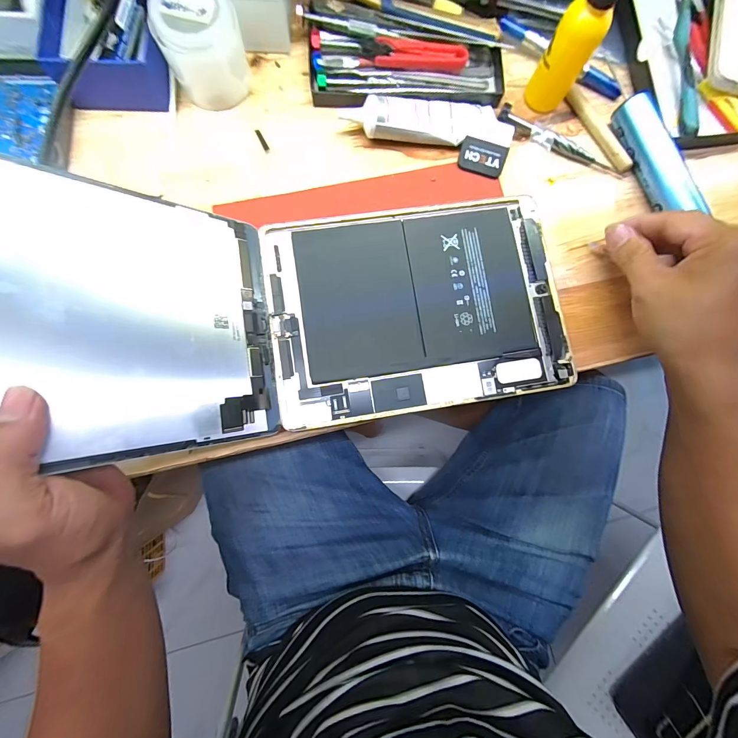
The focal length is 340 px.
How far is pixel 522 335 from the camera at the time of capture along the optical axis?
0.904 feet

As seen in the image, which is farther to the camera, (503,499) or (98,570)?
(503,499)

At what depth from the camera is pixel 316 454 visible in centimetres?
42.1

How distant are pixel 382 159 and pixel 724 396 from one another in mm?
312

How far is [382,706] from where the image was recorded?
0.823 feet

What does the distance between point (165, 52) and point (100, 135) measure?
0.090 metres

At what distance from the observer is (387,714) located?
9.57 inches

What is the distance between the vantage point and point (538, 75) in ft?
0.979

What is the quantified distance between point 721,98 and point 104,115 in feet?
1.861

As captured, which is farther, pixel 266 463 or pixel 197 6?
pixel 266 463

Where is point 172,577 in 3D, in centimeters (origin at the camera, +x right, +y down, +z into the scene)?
(-53.0, 56.0, 90.2)

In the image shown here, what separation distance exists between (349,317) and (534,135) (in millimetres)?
239

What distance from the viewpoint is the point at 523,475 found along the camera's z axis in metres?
0.444

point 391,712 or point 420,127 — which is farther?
point 420,127

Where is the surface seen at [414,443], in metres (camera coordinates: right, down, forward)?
(0.135, 0.219, 0.990)

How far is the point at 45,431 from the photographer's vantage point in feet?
0.525

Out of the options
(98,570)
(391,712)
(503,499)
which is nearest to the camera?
(98,570)

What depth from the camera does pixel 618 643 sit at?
53.6cm

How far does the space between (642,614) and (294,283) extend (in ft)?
2.398

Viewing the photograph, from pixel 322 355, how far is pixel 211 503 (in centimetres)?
27.5

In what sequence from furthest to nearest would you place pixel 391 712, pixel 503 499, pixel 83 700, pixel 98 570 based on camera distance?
pixel 503 499 → pixel 391 712 → pixel 83 700 → pixel 98 570

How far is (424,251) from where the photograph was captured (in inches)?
11.01

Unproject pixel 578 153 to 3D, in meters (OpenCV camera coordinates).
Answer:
(0.190, -0.195, 0.303)
